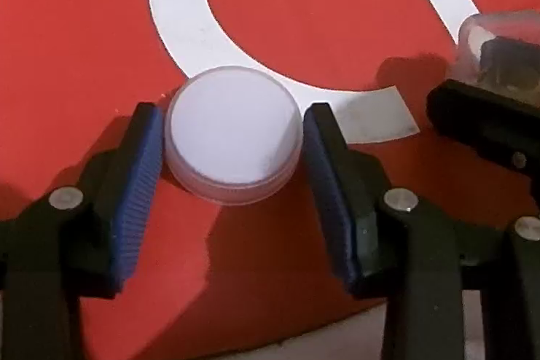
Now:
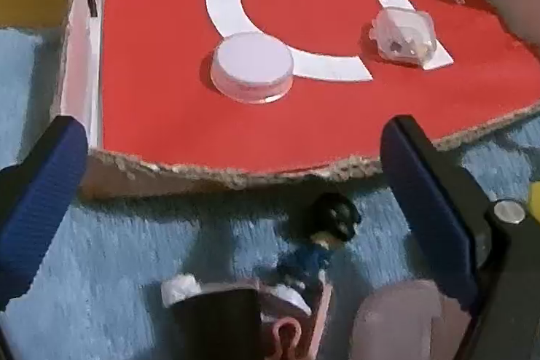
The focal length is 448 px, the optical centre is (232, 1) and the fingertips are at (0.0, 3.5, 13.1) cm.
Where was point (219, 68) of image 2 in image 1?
[178, 155]
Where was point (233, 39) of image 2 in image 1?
[198, 87]
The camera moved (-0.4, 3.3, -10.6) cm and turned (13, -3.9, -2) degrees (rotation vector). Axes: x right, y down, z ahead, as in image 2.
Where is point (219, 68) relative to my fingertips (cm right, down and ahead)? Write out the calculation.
Same point in image 1: (178, 155)
Lens distortion: small
Corrected for the turn = (178, 155) rotated by (-13, 3.9, 2) degrees = (197, 277)
Parallax in y = 277 - 68 = 209 px
Pixels from centre = 277 - 1 = 276 px
Depth = (focal length · move down - pixels from centre · move ahead) / parallax = (448 · 3.3 - 276 · (-10.6)) / 209 = (1478.4 - (-2925.6)) / 209 = 4404 / 209 = 21.1 cm
Right of the camera = (x - centre x) · depth / focal length = (219 - 232) · 21.1 / 448 = -0.6 cm
Down from the camera = (y - centre y) · depth / focal length = (68 - 1) · 21.1 / 448 = 3.2 cm
Offset = (right, down, depth) - fingertips = (-0.6, 3.2, 21.1) - (0.0, 3.5, 13.1) = (-0.6, -0.3, 8.0) cm
Between the fingers? no
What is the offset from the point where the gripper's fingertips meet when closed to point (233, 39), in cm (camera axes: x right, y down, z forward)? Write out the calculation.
Same point in image 1: (198, 87)
Lens distortion: small
Corrected for the turn = (198, 87) rotated by (-13, 3.9, 2) degrees = (222, 198)
Parallax in y = 198 - 39 = 159 px
Pixels from centre = 198 - 1 = 197 px
Depth = (focal length · move down - pixels from centre · move ahead) / parallax = (448 · 3.3 - 197 · (-10.6)) / 159 = (1478.4 - (-2088.2)) / 159 = 3566.6 / 159 = 22.4 cm
Right of the camera = (x - centre x) · depth / focal length = (233 - 232) · 22.4 / 448 = 0.0 cm
Down from the camera = (y - centre y) · depth / focal length = (39 - 1) · 22.4 / 448 = 1.9 cm
Offset = (right, down, depth) - fingertips = (0.0, 1.9, 22.4) - (0.0, 3.5, 13.1) = (0.0, -1.6, 9.3) cm
Between the fingers? no
